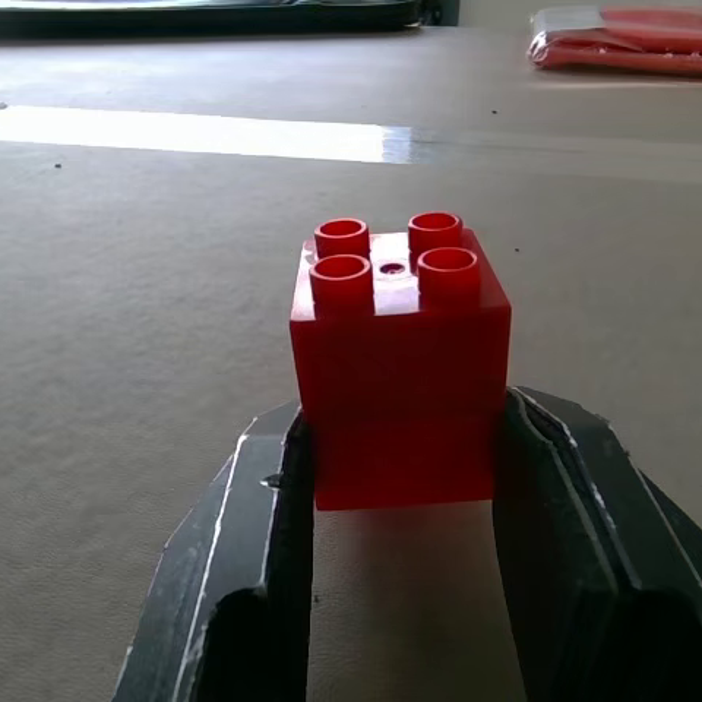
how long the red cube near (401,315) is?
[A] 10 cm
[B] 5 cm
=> [B] 5 cm
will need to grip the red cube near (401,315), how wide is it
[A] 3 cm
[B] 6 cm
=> [A] 3 cm
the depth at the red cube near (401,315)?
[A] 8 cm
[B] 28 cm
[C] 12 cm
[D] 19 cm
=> [A] 8 cm
